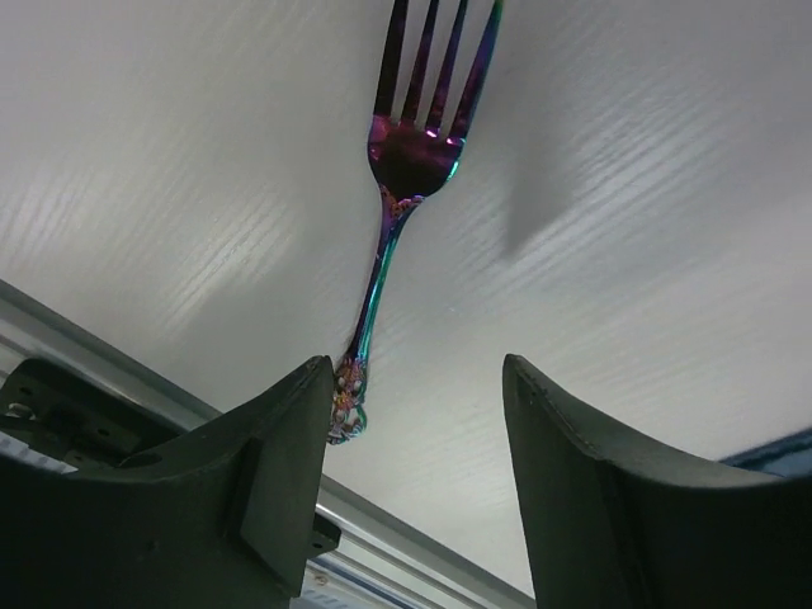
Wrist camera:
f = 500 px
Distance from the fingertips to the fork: 6 centimetres.
